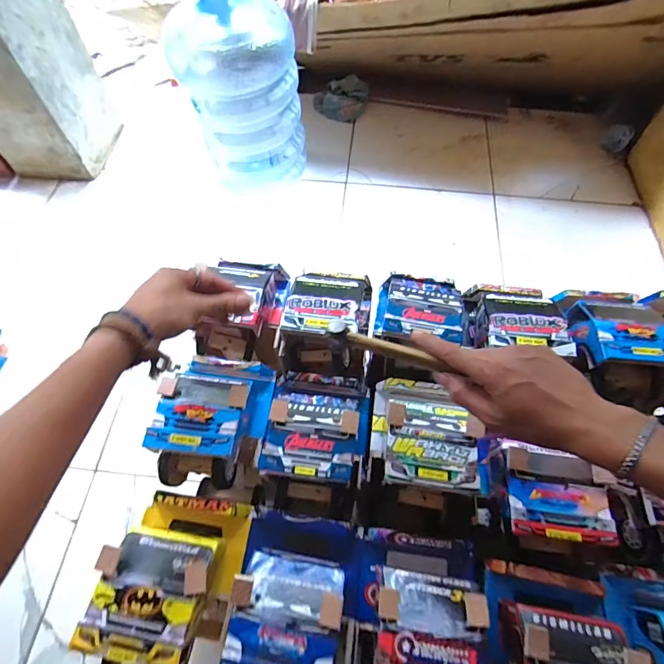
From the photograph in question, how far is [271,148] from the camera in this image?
91.1cm

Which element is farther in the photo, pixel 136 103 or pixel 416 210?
pixel 136 103

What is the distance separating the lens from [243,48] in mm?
737

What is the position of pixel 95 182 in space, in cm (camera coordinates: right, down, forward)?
(-65.3, -41.3, 110.5)

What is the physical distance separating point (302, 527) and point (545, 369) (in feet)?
0.995

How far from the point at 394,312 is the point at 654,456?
0.303 meters

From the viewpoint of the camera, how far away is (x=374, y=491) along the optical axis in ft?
2.029

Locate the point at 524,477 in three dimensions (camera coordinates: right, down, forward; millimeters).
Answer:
(208, 157, 431)

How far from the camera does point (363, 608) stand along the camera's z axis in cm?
44.2

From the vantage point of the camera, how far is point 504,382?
13.11 inches

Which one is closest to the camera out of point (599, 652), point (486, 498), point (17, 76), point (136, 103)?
point (599, 652)

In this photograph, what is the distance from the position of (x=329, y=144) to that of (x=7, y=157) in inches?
33.94

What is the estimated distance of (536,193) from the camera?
1.055 metres

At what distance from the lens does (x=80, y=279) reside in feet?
3.361

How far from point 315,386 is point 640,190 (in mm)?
1031

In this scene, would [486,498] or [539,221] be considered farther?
[539,221]

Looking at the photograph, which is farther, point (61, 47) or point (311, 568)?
point (61, 47)

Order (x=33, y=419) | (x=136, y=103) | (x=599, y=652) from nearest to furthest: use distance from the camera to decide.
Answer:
(x=33, y=419) < (x=599, y=652) < (x=136, y=103)

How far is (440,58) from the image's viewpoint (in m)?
1.110

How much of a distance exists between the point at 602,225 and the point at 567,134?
29.3 centimetres

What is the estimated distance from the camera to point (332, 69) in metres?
1.238

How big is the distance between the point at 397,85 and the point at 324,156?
0.434 meters

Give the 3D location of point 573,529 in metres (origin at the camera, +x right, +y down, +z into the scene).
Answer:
(0.243, 0.199, 0.404)
